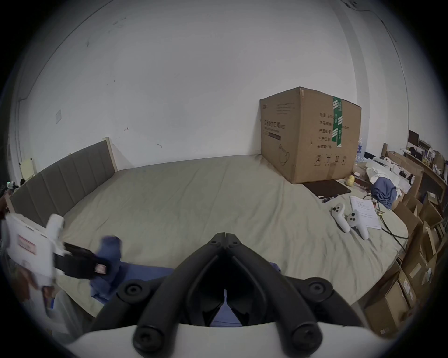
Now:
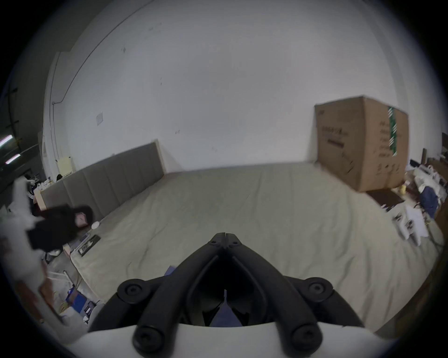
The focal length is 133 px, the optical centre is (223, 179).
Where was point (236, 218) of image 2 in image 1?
[162, 210]
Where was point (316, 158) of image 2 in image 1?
[259, 151]
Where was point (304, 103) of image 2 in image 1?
[248, 98]
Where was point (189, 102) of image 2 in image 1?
[136, 100]
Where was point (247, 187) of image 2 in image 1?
[181, 181]
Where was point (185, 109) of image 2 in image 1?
[133, 107]
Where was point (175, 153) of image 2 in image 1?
[124, 150]
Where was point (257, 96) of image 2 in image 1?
[201, 93]
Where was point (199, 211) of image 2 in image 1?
[134, 205]
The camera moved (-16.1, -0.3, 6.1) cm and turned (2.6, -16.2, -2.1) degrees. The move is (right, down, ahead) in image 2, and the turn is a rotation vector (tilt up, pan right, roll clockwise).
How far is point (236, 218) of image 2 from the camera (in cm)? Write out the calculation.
In image 1: (162, 210)
Lens distortion: too large to triangulate
Depth ~ 49.8 cm
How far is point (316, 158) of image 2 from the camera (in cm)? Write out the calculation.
In image 1: (259, 151)
Lens distortion: too large to triangulate
Depth ~ 98.9 cm
